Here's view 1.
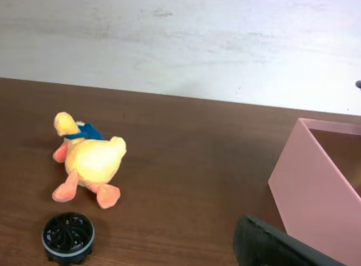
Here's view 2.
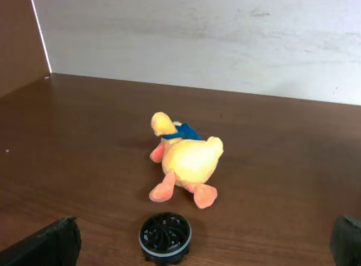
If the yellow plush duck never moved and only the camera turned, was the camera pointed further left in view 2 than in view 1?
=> yes
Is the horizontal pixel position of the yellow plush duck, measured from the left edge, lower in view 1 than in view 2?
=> yes
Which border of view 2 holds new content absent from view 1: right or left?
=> left
